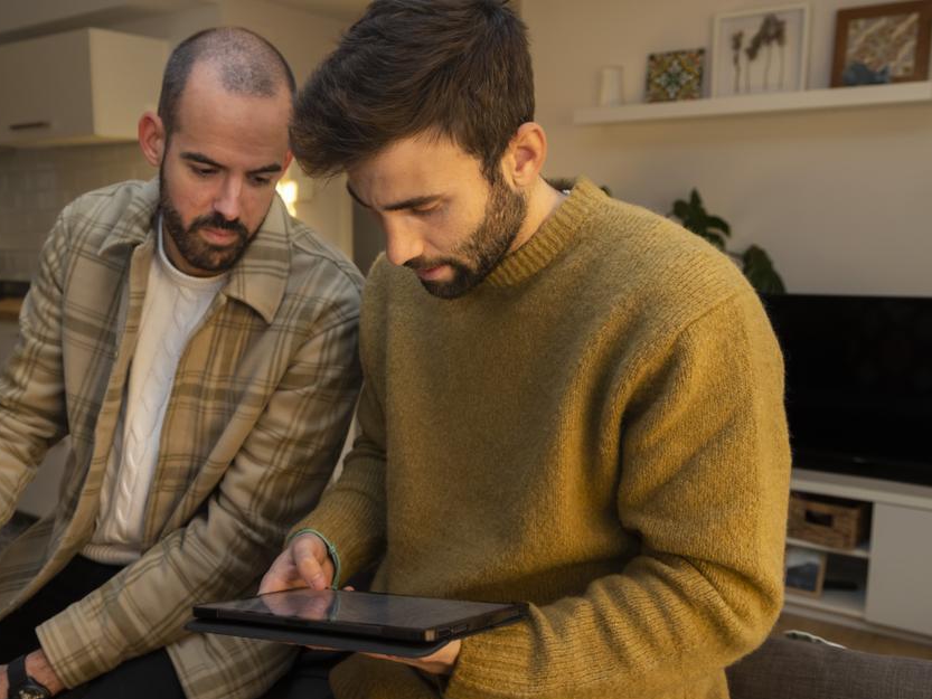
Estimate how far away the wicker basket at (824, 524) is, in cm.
314.1
